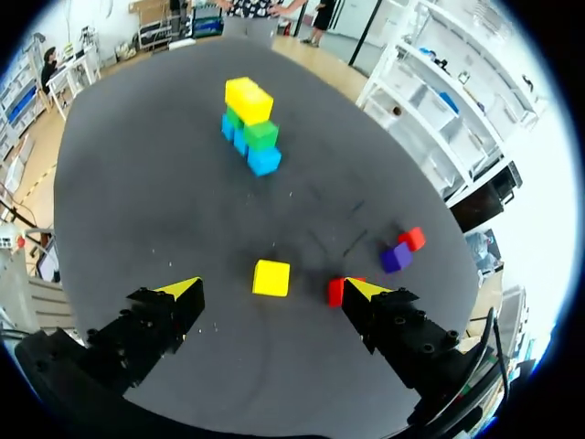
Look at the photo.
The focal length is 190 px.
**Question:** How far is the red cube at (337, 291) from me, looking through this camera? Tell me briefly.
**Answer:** About 0.181 m.

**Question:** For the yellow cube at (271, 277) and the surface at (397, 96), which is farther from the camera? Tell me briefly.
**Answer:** The surface at (397, 96), I'd say.

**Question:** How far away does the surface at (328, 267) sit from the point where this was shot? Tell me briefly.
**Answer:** Estimated at 0.214 m.

